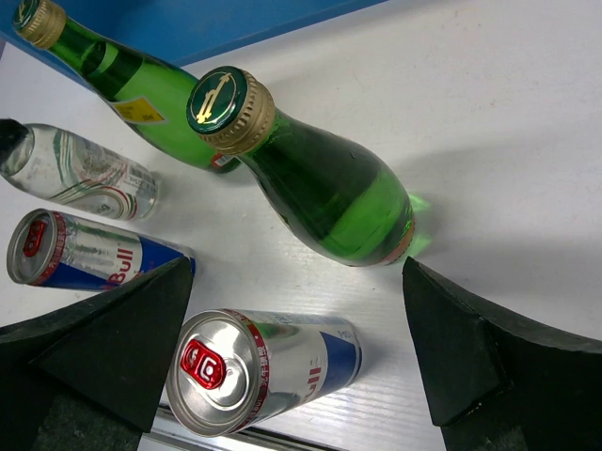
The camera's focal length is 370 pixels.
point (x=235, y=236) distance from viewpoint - 33.9 cm
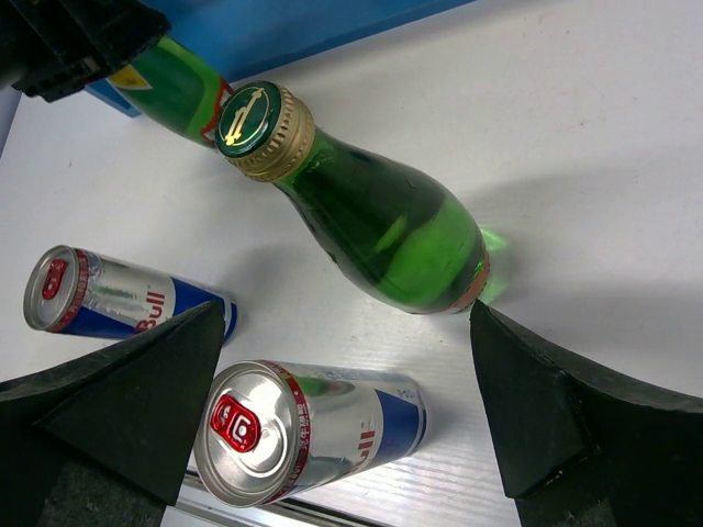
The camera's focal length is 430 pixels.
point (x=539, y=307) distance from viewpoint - 24.6 cm
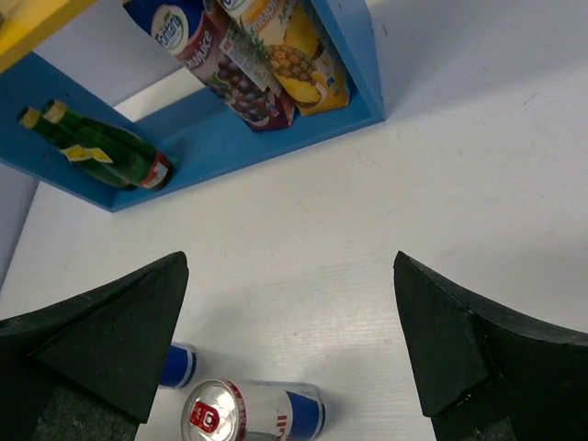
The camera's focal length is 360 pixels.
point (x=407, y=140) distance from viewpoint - 40.8 cm
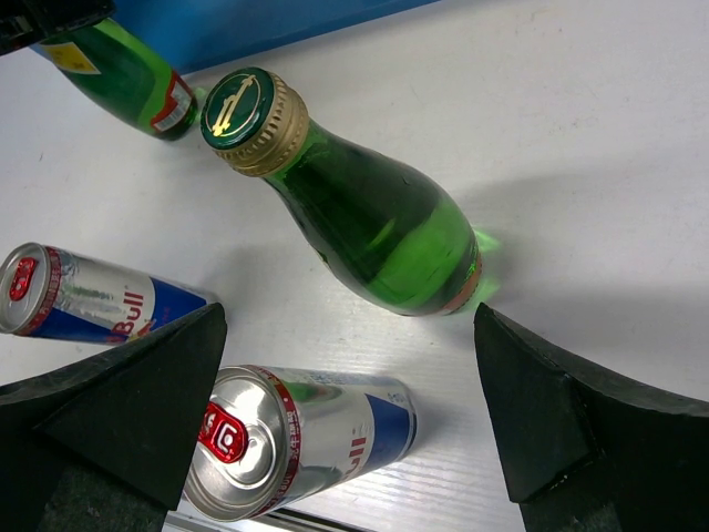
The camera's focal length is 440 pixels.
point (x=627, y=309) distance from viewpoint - 22.5 cm
